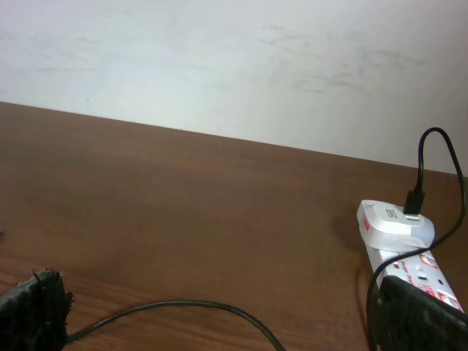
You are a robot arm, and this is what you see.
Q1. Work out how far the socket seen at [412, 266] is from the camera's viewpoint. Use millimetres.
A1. ~331 mm

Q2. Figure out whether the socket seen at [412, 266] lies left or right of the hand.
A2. right

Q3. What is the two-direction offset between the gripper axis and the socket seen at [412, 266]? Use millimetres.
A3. right: 192 mm / down: 156 mm

